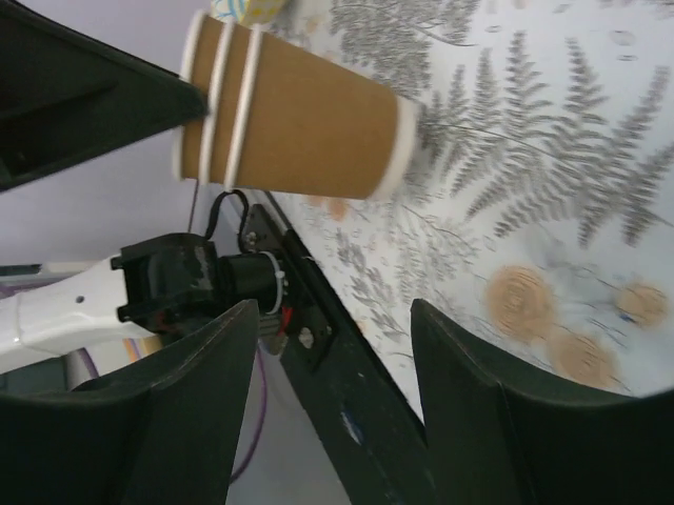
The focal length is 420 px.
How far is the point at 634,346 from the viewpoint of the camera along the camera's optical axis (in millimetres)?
175

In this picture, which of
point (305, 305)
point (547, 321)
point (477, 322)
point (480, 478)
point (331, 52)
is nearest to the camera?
point (480, 478)

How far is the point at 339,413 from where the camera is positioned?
36.5 cm

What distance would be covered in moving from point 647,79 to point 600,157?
3.3 centimetres

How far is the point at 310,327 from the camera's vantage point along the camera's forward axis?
0.390 meters

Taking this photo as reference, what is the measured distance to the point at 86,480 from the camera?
2.14 inches

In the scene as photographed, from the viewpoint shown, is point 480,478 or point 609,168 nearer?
point 480,478

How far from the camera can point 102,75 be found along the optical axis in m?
0.161

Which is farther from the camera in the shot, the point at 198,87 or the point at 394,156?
the point at 394,156

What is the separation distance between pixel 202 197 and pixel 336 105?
0.504m

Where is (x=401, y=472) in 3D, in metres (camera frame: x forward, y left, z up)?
(0.301, -0.047, -0.158)

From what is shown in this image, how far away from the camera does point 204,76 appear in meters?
0.180

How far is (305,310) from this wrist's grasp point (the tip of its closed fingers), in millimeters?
248

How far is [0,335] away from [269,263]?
0.731 ft

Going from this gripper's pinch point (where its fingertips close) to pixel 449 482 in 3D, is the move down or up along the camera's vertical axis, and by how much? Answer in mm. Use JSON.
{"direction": "down", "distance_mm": 35}

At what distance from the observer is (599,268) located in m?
0.185

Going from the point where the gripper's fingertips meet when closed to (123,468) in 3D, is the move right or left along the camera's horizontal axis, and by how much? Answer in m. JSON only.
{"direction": "left", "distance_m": 0.030}

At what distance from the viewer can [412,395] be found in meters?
0.287

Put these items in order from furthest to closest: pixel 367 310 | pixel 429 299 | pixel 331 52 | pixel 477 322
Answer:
pixel 331 52, pixel 367 310, pixel 429 299, pixel 477 322

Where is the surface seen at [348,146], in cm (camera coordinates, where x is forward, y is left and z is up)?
(21.1, -0.5, 5.6)

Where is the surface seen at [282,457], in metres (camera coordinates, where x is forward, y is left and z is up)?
(0.463, 0.061, -0.225)

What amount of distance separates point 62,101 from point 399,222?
20.2 centimetres

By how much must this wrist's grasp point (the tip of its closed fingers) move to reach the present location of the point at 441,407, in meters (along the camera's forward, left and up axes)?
(-0.045, -0.028, -0.019)

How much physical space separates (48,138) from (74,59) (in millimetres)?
32

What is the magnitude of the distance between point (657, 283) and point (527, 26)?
0.451 feet

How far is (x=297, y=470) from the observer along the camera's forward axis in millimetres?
437
